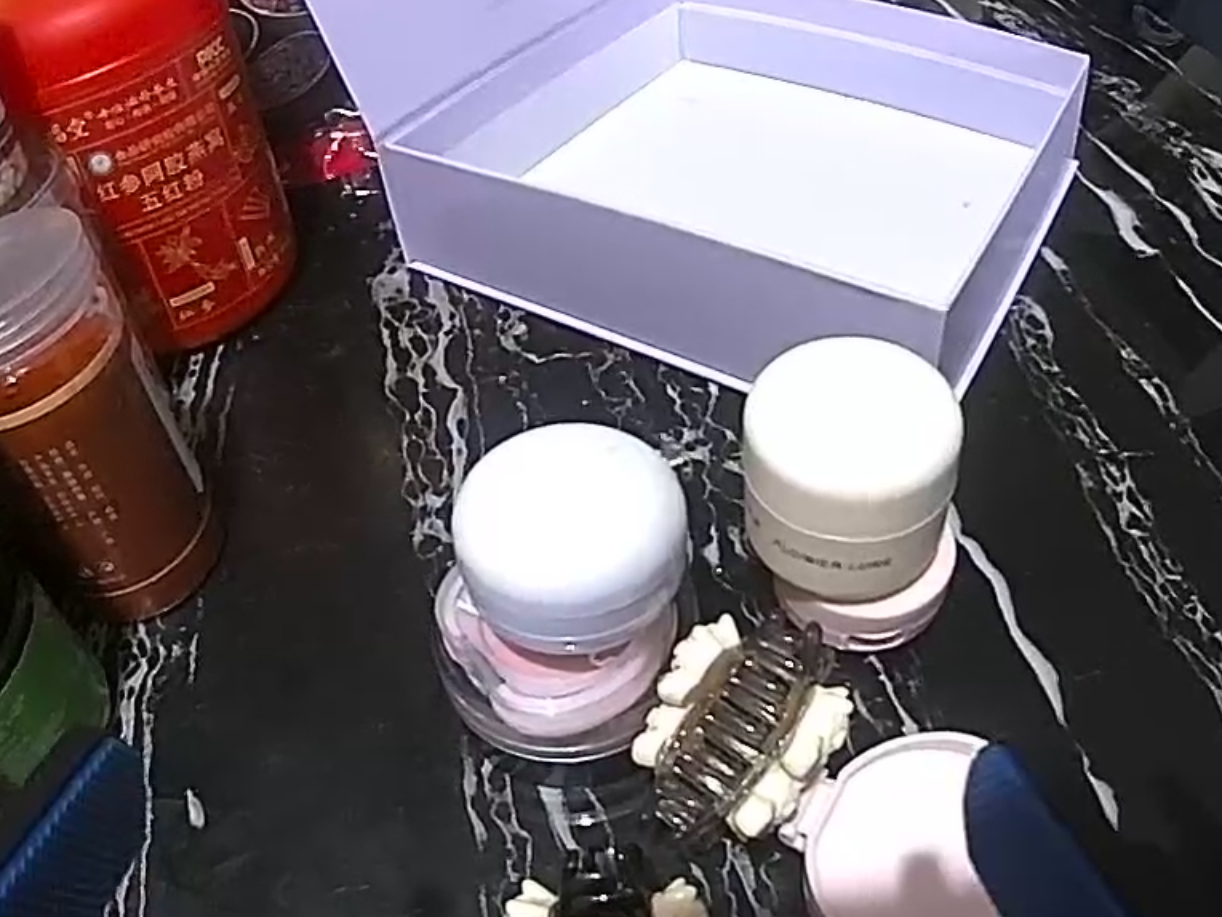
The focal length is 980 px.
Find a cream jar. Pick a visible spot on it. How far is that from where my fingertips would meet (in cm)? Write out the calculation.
Where the fingertips would meet: at (552, 695), depth ≈ 13.1 cm
Cream jar: at (848, 464), depth ≈ 21.3 cm
Forward = object depth - fingertip depth = 21.3 - 13.1 = 8.2 cm
Right of the fingertips ≈ 6.6 cm
Down from the fingertips ≈ -2.9 cm
Straight-line distance = √(forward² + right² + down²) = √(8.2² + 6.6² + (-2.9)²) = 10.9 cm
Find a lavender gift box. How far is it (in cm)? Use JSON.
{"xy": [698, 168], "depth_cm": 42.8}
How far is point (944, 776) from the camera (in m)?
0.206
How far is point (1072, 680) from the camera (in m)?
0.237
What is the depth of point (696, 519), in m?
0.294
